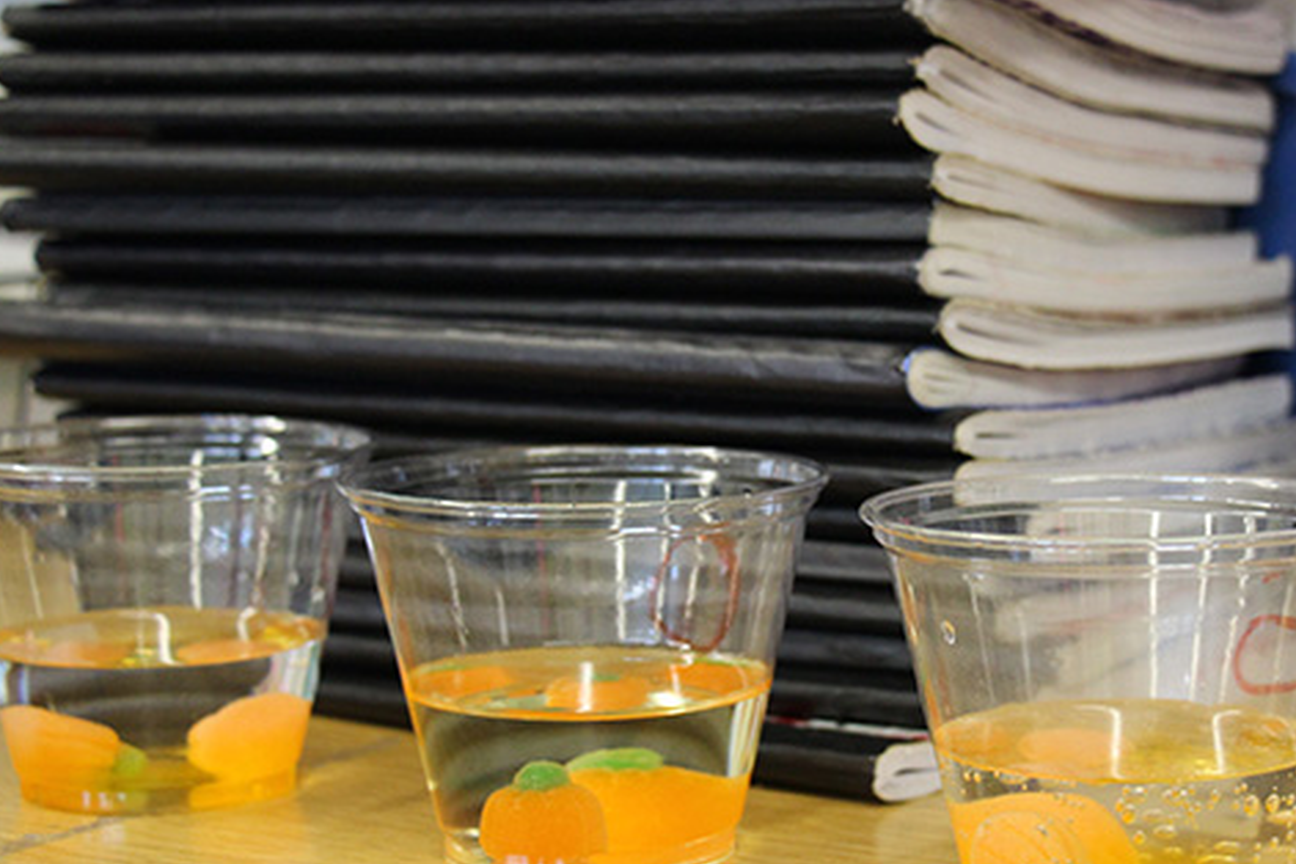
Operator: The clear plastic cup at [1132, 686] or the surface at [1104, 447], farther from camera?
Robot: It's the surface at [1104, 447].
Operator: The clear plastic cup at [1132, 686] is how far from the orange candy pumpkin at [1038, 851]?
Robot: Around 33 mm.
Operator: In the actual world, the surface at [804, 312] is how far from the plastic cup rim at [1135, 543]?
Robot: roughly 137 mm
Operator: Determine the distance from the surface at [714, 524] to the surface at [1104, 447].
Robot: approx 133 mm
Operator: What distance is the plastic cup rim at [1135, 543] from the camera at?
Robot: Estimated at 554 mm.
Operator: Now determine: the surface at [804, 312] or the orange candy pumpkin at [1038, 851], which is farther from the camera?
Robot: That would be the surface at [804, 312].
Operator: does the surface at [1068, 851] exceed 900 mm in distance from the camera
(Y/N)
Robot: N.
Operator: At what distance from the camera does the surface at [714, 524] appear?
Robot: It's roughly 599 mm from the lens.
